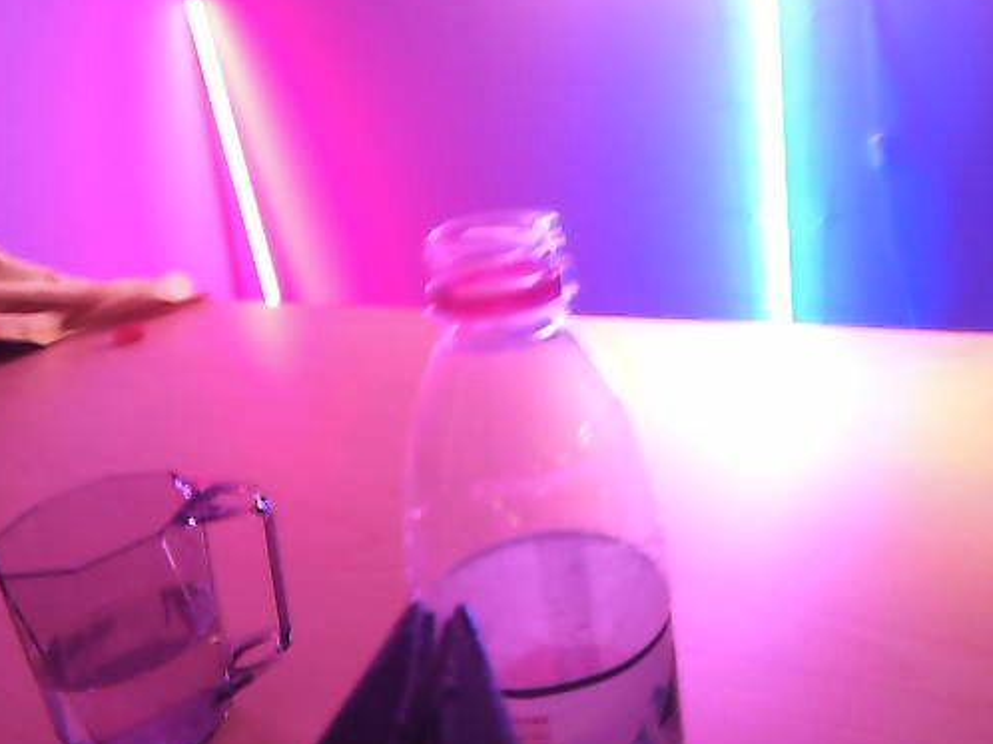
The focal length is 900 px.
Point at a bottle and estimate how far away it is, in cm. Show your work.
Location: (531, 527)
Edge pixels: (408, 508), (646, 486)
Apparent size = sqrt((646 - 408)**2 + (508 - 486)**2) = 239 px
True size ~ 5.8 cm
Depth = focal length * true size / apparent size = 900 * 5.8 / 239 = 21.8 cm
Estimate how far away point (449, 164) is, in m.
2.325
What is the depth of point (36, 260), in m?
2.096
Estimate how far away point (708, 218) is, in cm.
201.5
